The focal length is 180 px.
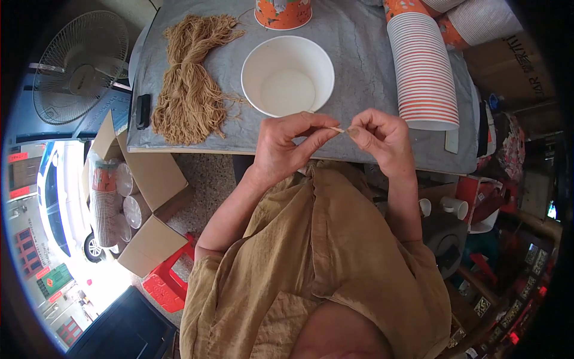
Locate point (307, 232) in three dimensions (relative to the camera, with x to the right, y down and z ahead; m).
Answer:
(0.030, 0.081, 0.267)

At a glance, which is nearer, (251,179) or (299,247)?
(299,247)

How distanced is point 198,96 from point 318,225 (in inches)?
16.10

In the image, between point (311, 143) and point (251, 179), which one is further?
point (251, 179)

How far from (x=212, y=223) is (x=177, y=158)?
1026mm

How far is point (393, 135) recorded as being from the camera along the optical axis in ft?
0.698

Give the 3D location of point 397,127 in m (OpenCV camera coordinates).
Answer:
(0.148, -0.069, 0.208)

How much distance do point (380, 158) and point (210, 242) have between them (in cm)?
32.1

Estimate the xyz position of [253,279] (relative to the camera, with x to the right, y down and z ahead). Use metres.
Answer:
(-0.045, 0.132, 0.213)

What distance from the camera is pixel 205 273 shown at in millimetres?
240

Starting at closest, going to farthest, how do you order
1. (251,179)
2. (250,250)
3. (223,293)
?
(223,293)
(250,250)
(251,179)

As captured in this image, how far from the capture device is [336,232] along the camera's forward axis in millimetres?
250

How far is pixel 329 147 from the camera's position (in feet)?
1.437

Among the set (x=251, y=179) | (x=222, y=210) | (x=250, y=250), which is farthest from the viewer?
(x=222, y=210)

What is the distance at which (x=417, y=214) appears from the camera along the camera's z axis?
283 millimetres

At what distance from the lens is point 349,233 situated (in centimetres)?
24.8

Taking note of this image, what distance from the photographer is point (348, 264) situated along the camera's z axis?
0.696 feet

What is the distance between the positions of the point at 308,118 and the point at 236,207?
7.23 inches

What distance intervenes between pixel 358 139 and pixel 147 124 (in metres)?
0.576

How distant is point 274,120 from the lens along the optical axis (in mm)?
226

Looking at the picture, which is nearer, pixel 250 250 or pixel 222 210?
pixel 250 250

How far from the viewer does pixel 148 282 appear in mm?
760

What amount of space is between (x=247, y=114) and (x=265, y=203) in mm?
223
